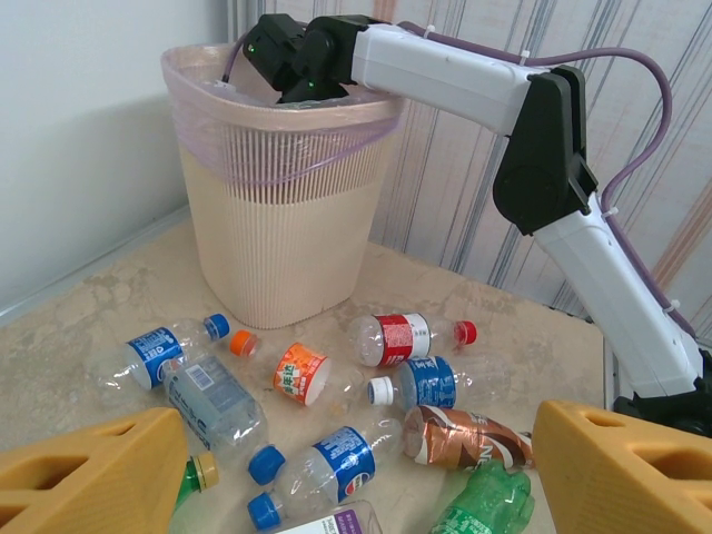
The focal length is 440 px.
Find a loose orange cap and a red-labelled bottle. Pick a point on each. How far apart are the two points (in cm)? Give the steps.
Loose orange cap: pixel (241, 340), depth ≈ 50.7 cm
Red-labelled bottle: pixel (391, 336), depth ≈ 51.0 cm
Offset in the image plane ≈ 17.5 cm
Depth offset = 51.0 − 50.7 = 0.3 cm
Straight-line distance = √(offset in the image plane² + depth offset²) = √(17.5² + 0.3²) = 17.5 cm
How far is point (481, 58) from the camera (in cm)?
38.7
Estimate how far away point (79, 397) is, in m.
0.47
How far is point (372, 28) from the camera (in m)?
0.41
